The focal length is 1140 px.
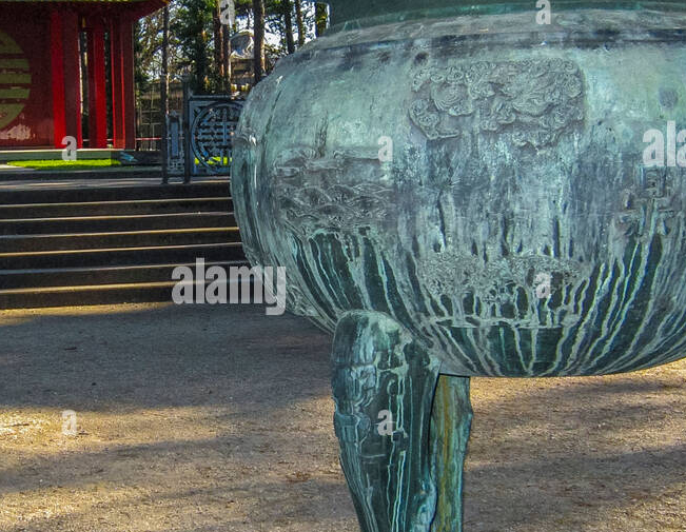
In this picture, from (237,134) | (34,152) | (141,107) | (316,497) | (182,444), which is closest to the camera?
(237,134)

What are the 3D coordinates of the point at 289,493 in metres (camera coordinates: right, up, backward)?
(-0.23, -0.98, -4.86)

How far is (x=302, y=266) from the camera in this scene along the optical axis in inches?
93.9

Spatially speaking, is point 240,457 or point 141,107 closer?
point 240,457

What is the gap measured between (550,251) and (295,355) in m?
6.17

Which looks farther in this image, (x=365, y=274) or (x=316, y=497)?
(x=316, y=497)

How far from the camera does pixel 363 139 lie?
220 centimetres

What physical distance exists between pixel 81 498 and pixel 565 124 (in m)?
3.29

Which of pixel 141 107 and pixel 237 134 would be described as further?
pixel 141 107

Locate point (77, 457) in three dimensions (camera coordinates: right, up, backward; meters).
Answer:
(-1.29, -0.93, -5.43)

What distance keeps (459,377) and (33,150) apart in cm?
2085

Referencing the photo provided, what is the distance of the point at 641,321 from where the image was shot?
2223 mm

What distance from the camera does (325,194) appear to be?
7.40 feet

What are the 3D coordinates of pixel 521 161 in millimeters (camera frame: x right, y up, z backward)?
(315, 184, -2096)

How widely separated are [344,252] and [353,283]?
7 cm

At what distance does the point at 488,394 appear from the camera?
690 centimetres

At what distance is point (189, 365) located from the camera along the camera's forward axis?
7.86m

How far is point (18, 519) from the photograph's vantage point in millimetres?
4436

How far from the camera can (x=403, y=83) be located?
7.19 feet

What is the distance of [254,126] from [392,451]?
0.76 metres

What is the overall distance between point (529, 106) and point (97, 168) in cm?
1833

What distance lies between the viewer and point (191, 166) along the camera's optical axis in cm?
1443

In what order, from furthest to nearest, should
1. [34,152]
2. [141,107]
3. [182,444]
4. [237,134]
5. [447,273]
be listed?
1. [141,107]
2. [34,152]
3. [182,444]
4. [237,134]
5. [447,273]
